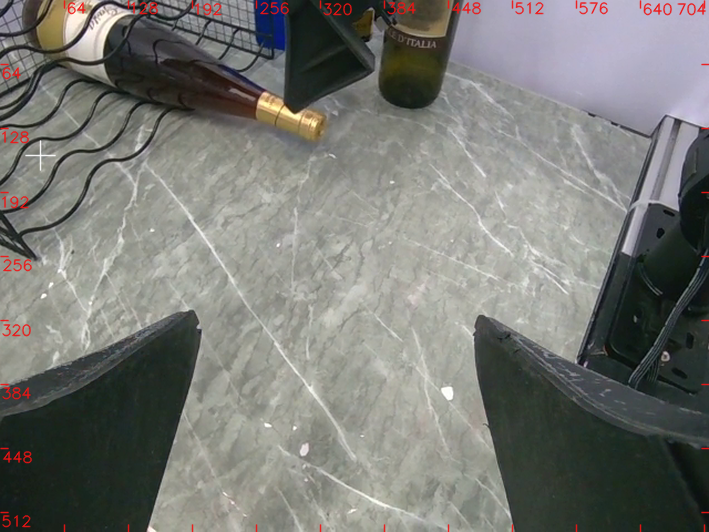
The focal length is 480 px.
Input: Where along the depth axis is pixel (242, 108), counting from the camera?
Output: Measured from the camera, pixel (242, 108) is 46 cm away.
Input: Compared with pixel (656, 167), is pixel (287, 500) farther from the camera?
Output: Nope.
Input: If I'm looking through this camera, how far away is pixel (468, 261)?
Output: The scene depth at pixel (468, 261) is 41 cm.
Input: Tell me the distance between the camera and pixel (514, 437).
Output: Relative to the camera, pixel (514, 437) sits at a depth of 11 cm.
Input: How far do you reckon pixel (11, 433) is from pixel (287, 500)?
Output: The Euclidean distance from pixel (11, 433) to pixel (287, 500) measures 24 cm.
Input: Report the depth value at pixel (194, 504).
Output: In this image, the depth of pixel (194, 504) is roughly 28 cm.
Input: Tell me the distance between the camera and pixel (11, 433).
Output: The scene depth at pixel (11, 433) is 7 cm.
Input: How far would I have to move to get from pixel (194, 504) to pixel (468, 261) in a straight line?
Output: Between pixel (194, 504) and pixel (468, 261), the distance is 28 cm.
